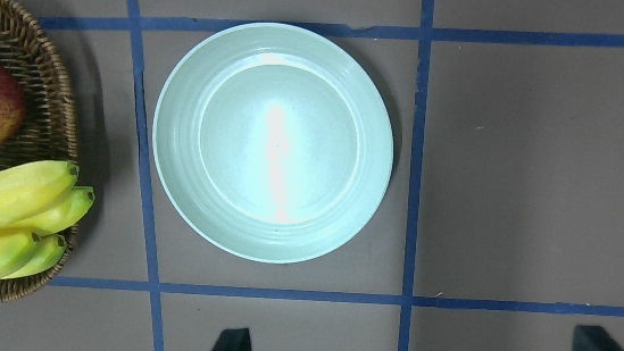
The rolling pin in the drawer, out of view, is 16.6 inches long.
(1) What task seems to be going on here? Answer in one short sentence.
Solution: The gripper may be about to move fruit between the basket and the plate.
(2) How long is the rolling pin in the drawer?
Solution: 16.6 inches
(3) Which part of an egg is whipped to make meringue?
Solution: The egg white
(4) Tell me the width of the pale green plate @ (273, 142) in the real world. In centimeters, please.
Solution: around 19.7 centimetres
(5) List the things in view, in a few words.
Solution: Plate, wicker basket, bananas, a reddish round fruit, gripper tips
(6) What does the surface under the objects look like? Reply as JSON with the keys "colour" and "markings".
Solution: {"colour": "grey", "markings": "blue lines forming a grid"}
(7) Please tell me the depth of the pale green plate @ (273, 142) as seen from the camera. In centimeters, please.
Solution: around 45.1 centimetres
